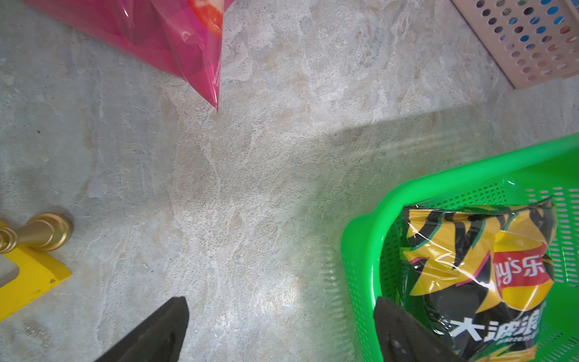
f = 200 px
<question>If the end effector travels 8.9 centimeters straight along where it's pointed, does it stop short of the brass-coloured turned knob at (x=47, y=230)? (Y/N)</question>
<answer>N</answer>
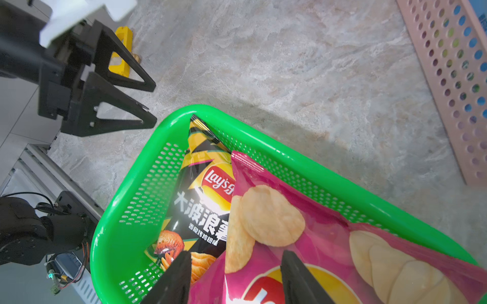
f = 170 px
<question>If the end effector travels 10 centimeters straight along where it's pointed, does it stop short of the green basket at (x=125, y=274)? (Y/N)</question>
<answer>N</answer>
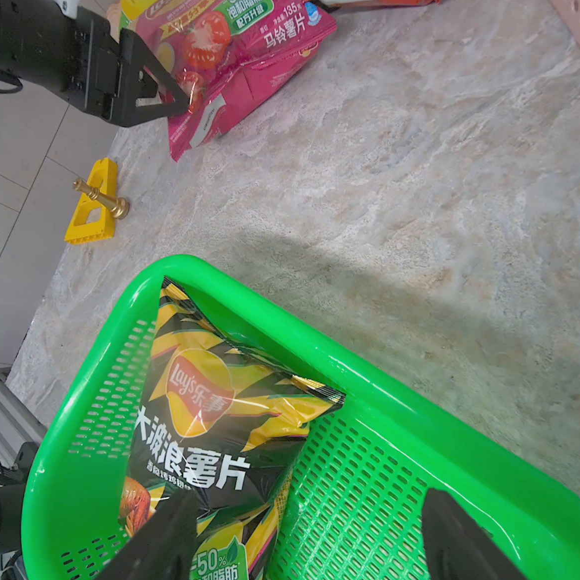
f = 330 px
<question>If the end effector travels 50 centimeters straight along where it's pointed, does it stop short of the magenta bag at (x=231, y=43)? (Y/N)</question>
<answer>N</answer>
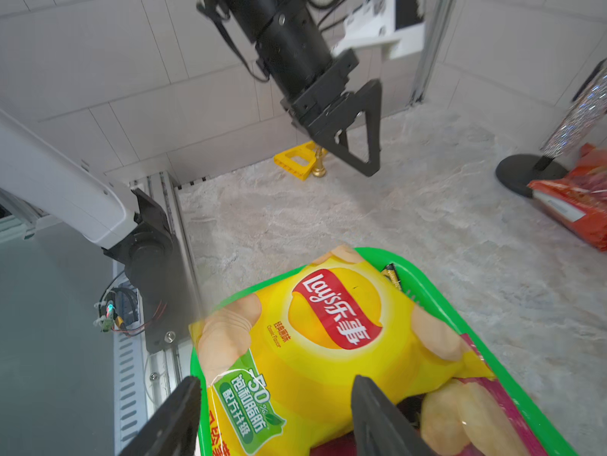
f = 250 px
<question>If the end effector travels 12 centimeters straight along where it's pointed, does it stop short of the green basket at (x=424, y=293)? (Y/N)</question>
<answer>Y</answer>
